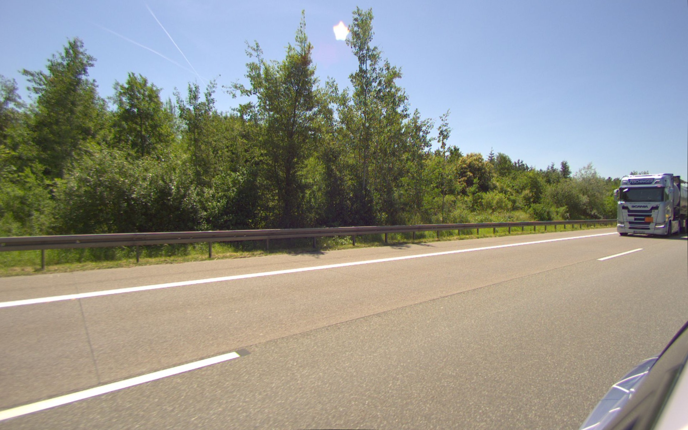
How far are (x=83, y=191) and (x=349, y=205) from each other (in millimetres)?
11437

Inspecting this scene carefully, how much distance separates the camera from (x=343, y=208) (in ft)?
61.9

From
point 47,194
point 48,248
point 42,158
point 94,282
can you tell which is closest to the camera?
point 94,282

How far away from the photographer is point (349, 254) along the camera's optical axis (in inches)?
467

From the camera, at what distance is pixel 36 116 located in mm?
20671

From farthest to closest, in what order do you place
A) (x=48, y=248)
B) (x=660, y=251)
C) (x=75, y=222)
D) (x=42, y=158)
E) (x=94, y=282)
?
1. (x=42, y=158)
2. (x=660, y=251)
3. (x=75, y=222)
4. (x=48, y=248)
5. (x=94, y=282)

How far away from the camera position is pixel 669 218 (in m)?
21.4

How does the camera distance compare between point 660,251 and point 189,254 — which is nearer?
point 189,254

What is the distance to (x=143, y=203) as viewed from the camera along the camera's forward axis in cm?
1223

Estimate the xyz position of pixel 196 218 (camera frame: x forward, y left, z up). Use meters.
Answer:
(13.80, 5.53, -0.27)

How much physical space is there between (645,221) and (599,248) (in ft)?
39.0

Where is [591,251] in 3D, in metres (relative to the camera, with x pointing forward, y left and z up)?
(13.48, -9.57, -1.47)

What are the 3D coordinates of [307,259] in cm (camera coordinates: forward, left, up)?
(1051, 95, -138)

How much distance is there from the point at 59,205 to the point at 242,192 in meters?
6.07

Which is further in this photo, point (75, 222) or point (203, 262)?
point (75, 222)

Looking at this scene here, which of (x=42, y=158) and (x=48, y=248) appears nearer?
(x=48, y=248)

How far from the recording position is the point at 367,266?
30.5ft

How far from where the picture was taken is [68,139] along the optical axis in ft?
48.1

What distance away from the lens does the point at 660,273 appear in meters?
8.63

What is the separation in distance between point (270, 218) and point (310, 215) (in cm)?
219

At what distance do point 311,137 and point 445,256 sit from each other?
846 centimetres

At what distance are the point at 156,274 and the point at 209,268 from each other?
3.98ft

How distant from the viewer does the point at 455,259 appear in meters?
10.8
